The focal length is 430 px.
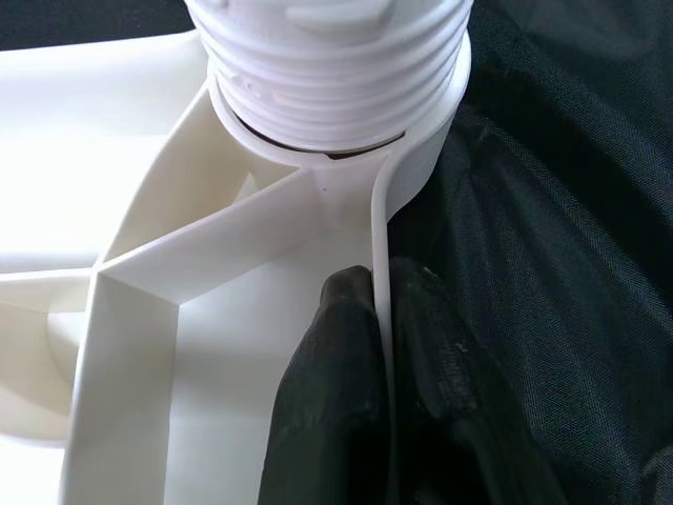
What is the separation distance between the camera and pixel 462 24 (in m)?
0.071

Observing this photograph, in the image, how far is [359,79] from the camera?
0.071 metres

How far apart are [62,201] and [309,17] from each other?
14.0 cm

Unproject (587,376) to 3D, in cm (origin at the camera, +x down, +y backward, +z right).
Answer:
(3.0, -10.3, 5.9)

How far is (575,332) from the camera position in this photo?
10.7 centimetres

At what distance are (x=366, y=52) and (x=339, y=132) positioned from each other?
0.021 meters

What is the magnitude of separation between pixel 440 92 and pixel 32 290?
0.124 m

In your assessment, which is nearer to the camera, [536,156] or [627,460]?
[627,460]

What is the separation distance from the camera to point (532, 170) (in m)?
0.123

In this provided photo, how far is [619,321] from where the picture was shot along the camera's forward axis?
0.106 metres

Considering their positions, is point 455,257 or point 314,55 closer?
point 314,55

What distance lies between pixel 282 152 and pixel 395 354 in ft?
0.163

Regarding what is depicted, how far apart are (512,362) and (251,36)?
0.092 m

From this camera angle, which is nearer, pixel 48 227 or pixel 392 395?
pixel 392 395

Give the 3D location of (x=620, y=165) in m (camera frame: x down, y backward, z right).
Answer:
(-0.024, -0.117, 0.077)

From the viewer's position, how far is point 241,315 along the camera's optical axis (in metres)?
0.130

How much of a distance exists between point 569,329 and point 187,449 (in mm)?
108

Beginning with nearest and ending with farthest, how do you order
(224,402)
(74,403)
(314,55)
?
(314,55)
(74,403)
(224,402)

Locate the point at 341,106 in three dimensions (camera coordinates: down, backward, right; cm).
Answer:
(-2.6, -7.8, 0.0)

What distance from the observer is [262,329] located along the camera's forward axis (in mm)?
127

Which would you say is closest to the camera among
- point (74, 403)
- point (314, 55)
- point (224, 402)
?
point (314, 55)

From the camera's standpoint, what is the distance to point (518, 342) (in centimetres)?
10.8

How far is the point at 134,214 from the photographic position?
0.374 feet
